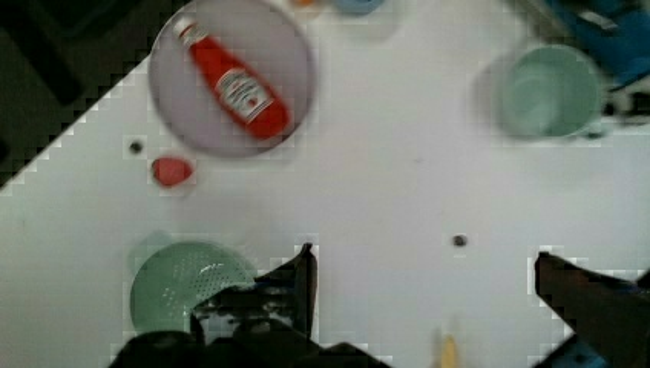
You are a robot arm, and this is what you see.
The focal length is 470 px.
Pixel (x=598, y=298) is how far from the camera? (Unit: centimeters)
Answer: 14 centimeters
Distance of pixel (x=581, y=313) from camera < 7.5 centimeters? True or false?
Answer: false
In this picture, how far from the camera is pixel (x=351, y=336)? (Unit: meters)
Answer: 0.61 meters
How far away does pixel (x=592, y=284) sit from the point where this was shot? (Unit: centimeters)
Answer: 14 centimeters
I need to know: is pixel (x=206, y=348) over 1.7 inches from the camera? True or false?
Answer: true
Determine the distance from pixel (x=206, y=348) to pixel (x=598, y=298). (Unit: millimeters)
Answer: 111 millimeters
